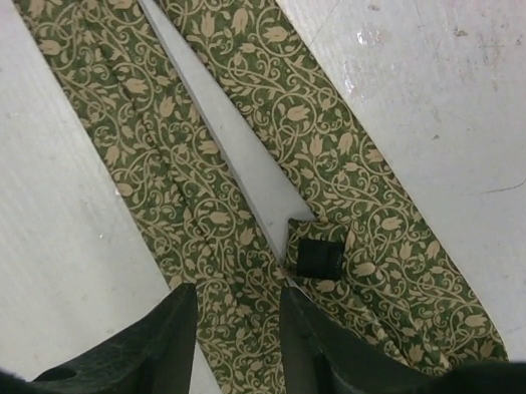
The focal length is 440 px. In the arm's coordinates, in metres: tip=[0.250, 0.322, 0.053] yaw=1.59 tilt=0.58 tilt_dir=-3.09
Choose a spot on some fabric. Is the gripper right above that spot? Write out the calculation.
Fabric: pixel (401, 300)
Going straight down, the gripper lands at: (239, 256)
Gap right in the image ≈ 0.071 m
Gap up in the image ≈ -0.019 m
Image right, in the arm's axes = (cos(yaw), sin(yaw)) = (cos(1.59), sin(1.59)) = (-0.019, 1.000)
Image up, in the arm's axes = (-sin(yaw), cos(yaw)) = (-1.000, -0.019)
Move = gap right × image right + gap up × image up = 0.071 × (-0.019, 1.000) + (-0.019) × (-1.000, -0.019) = (0.018, 0.071) m
Goal = tip + move = (0.250, 0.322) + (0.018, 0.071) = (0.268, 0.393) m
Length of the move = √(0.018² + 0.071²) = 0.073 m
Lined up (within 0.02 m)? 0.073 ≥ 0.02, so no
